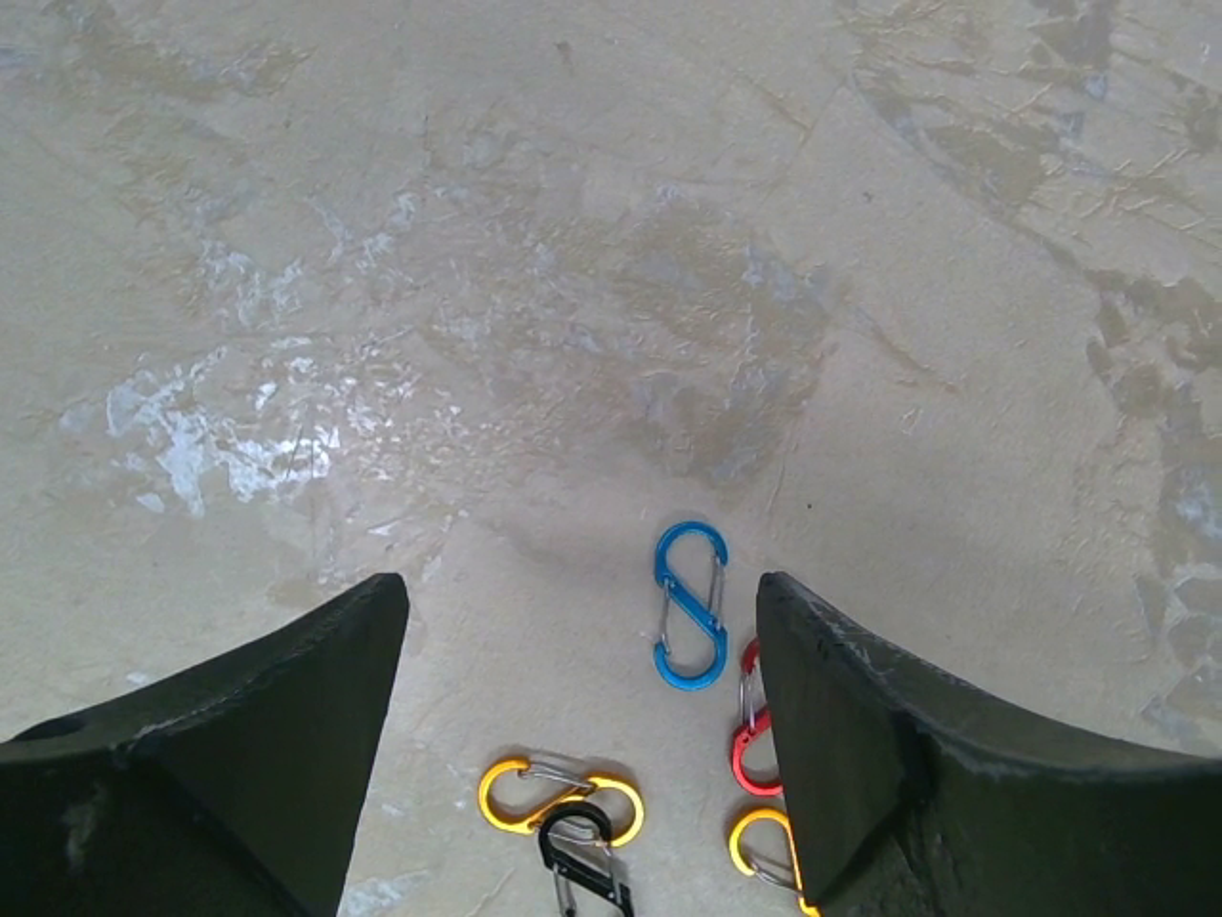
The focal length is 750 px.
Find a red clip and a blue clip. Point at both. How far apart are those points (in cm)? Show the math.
Red clip: pixel (745, 740), depth ≈ 23.2 cm
Blue clip: pixel (676, 593), depth ≈ 22.8 cm
Gap in the image plane ≈ 5.2 cm
Depth gap = 23.2 − 22.8 = 0.4 cm
Total distance = √(gap in the image plane² + depth gap²) = √(5.2² + 0.4²) = 5.2 cm
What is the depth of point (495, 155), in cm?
22.9
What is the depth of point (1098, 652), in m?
0.244
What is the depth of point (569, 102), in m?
0.231
